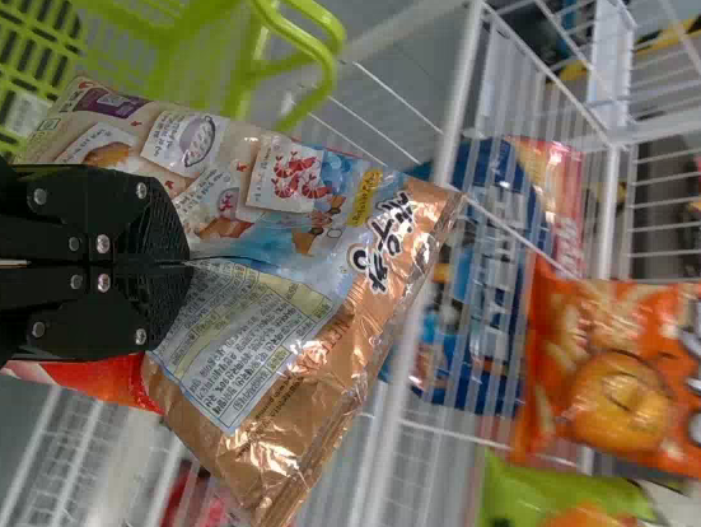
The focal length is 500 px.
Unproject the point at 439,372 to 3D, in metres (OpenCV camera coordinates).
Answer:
(0.084, 0.103, 0.471)

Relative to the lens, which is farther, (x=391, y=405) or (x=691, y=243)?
(x=691, y=243)

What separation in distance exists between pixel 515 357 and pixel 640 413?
5.10 inches

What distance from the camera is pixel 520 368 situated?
0.461 m

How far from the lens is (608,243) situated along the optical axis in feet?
1.649

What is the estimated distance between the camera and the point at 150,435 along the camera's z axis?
72.5 cm

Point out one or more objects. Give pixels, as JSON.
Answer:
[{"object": "copper-ended snack bag", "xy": [294, 326]}, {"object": "basket", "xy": [136, 52]}]

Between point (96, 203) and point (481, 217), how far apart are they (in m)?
0.399

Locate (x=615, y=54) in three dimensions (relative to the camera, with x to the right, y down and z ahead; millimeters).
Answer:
(922, -732, 1716)

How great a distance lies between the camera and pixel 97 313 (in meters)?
0.137

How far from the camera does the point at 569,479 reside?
0.350 m

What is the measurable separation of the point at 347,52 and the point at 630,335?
1.233ft

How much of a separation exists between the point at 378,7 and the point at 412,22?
1387 millimetres

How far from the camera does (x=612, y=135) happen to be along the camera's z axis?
52.8 cm

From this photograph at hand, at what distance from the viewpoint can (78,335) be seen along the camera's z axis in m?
0.130

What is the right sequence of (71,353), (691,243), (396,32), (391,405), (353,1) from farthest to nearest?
1. (353,1)
2. (691,243)
3. (396,32)
4. (391,405)
5. (71,353)

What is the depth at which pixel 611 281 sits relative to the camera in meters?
0.382

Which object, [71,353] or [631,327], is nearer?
[71,353]
